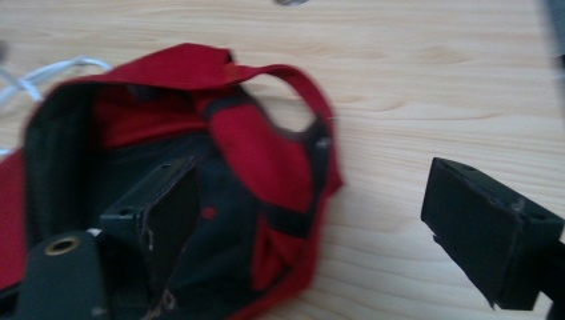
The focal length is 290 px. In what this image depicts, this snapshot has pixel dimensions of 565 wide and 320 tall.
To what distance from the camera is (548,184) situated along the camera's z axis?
173 mm

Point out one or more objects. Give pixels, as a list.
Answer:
- red cap (203, 166)

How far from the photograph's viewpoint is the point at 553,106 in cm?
20.5

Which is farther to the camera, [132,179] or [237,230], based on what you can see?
[132,179]

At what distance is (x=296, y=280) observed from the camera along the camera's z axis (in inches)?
6.10

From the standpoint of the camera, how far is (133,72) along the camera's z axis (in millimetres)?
207

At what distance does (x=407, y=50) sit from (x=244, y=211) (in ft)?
0.684

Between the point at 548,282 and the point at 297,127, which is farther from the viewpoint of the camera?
the point at 297,127

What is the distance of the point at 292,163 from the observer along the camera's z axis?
7.35 inches

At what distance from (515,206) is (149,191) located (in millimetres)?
86

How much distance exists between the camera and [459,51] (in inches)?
9.95

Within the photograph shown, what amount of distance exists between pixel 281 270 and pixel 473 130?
0.164m

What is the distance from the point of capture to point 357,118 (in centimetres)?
22.6

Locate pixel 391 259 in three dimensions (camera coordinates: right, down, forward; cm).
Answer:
(6.1, 5.6, 16.3)

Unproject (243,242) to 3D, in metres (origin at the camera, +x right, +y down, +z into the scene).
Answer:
(-0.023, 0.049, 0.174)

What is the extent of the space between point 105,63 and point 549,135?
0.410 m

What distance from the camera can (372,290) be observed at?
0.508 ft

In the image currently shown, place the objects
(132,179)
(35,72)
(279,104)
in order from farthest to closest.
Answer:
(35,72)
(279,104)
(132,179)
